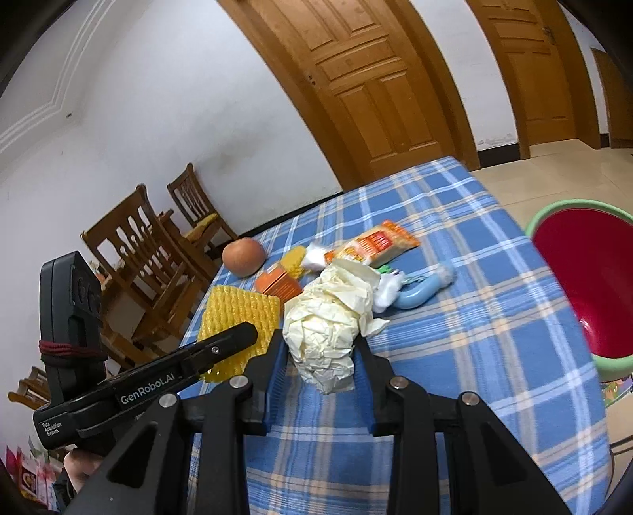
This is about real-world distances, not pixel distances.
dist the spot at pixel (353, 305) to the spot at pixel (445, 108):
1.699 metres
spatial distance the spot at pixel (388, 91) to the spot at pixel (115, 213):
1.671 metres
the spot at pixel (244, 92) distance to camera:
1.187 metres
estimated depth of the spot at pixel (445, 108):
1.126 metres
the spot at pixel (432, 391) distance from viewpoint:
0.151 metres
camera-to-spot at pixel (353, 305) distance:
0.104 metres
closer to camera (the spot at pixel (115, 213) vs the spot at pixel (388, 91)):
the spot at pixel (115, 213)
